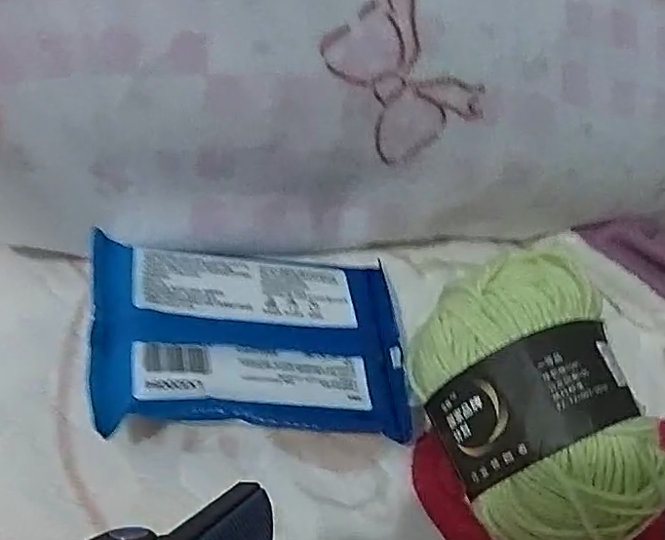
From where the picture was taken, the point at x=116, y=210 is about 11 in away.
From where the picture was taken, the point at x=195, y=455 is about 10 in away.
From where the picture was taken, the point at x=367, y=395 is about 11 in away.
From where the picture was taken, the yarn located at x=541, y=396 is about 9 in away.
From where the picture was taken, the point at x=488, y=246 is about 14 in away.
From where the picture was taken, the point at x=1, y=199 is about 10 in away.
